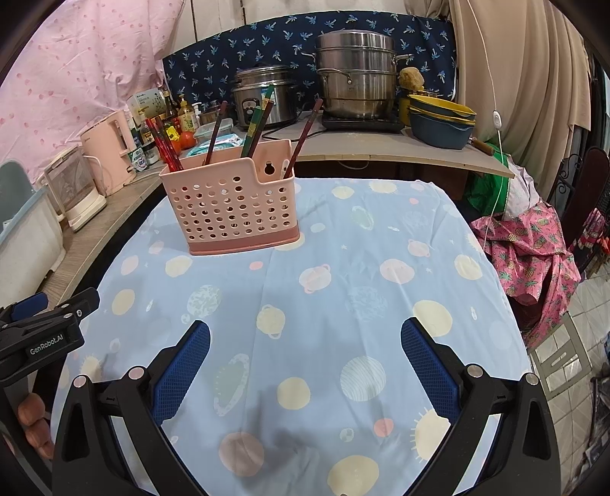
Input: How far does the blue planet-print tablecloth near (343, 275) sit from the pink perforated utensil holder near (232, 206)? Give it in cm.
Output: 17.5 cm.
Input: What's the camera depth reading for the surface at (214, 92)? Give it in cm.
Output: 93.7 cm.
Input: am i right that the surface at (324, 358) is further from camera than the blue planet-print tablecloth near (343, 275)
Return a boolean.
Output: False
